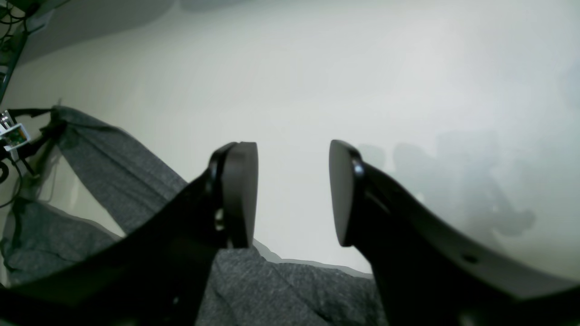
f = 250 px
How much distance separates the camera from the point at 247,92?
(A) 115.8cm (B) 19.0cm (C) 34.7cm (D) 63.4cm
Answer: C
What's the distance from my viewpoint to the point at 477,124?
(A) 26.5cm (B) 10.1cm (C) 6.2cm (D) 16.4cm
Answer: A
Find out if the point at 550,85 is farther than 13cm from the camera
(A) No (B) Yes
Answer: B
